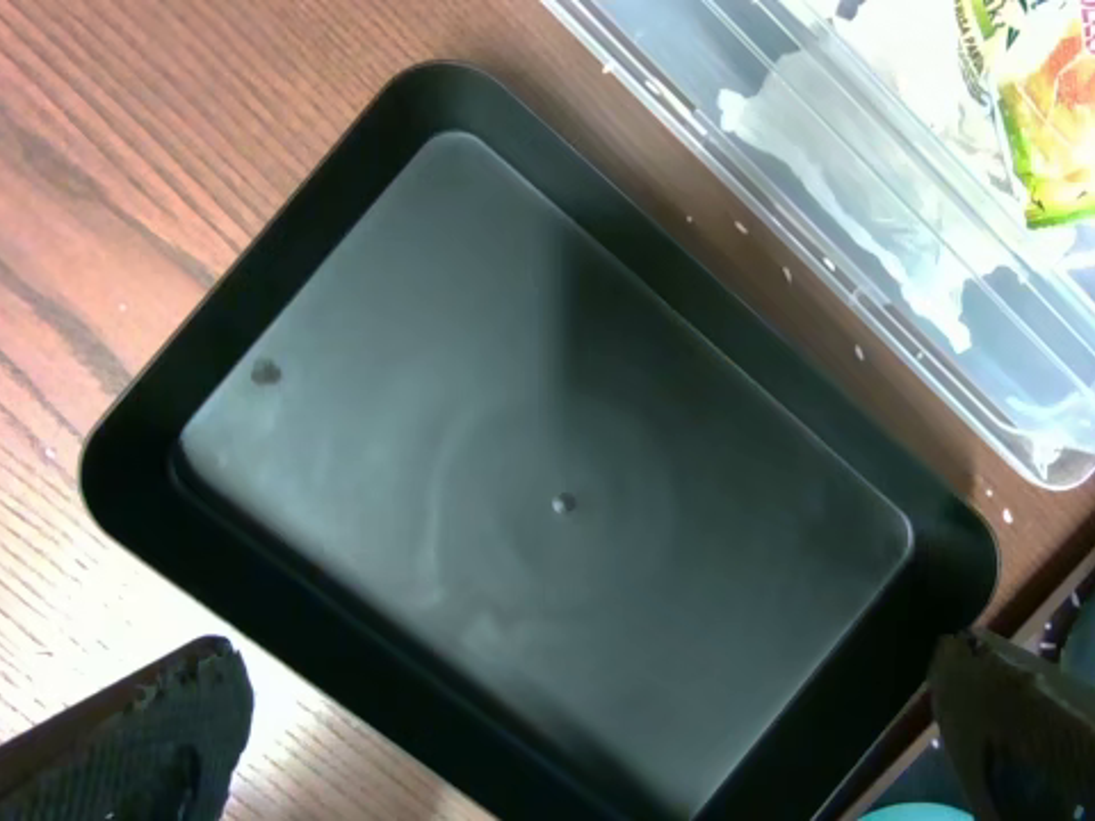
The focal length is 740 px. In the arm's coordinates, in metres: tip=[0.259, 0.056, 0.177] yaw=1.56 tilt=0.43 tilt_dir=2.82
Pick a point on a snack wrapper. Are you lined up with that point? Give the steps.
Snack wrapper: at (1064, 58)
Spot straight below the gripper: (512, 476)
Error right in the picture ~ 0.175 m
Error up in the picture ~ 0.145 m
Picture right, in the arm's axes = (cos(yaw), sin(yaw)) = (cos(1.56), sin(1.56)) = (0.011, 1.000)
Picture up, in the arm's axes = (-sin(yaw), cos(yaw)) = (-1.000, 0.011)
Move = error right * picture right + error up * picture up = 0.175 * (0.011, 1.000) + 0.145 * (-1.000, 0.011) = (-0.143, 0.177) m
Target = tip + move = (0.259, 0.056) + (-0.143, 0.177) = (0.116, 0.233) m
Length of the move = sqrt((-0.143)**2 + 0.177**2) = 0.228 m
Lined up (within 0.02 m)? 0.228 >= 0.02, so no
